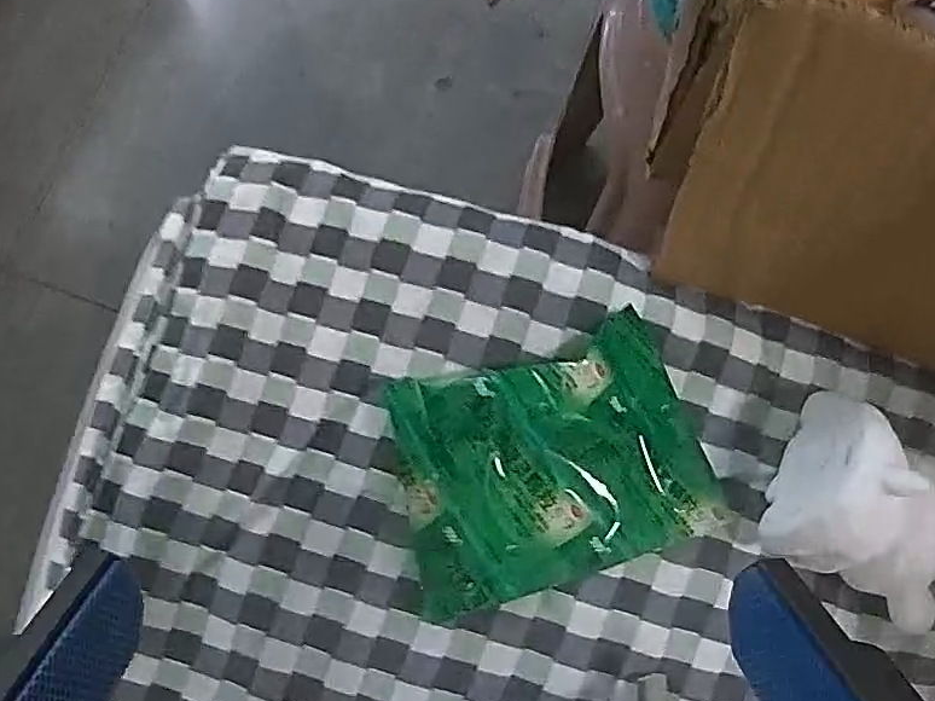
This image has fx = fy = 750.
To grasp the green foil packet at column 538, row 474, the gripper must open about 8.5 centimeters.
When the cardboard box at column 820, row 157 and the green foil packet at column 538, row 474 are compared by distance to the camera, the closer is the cardboard box.
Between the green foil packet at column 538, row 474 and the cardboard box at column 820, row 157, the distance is 11.6 centimeters.
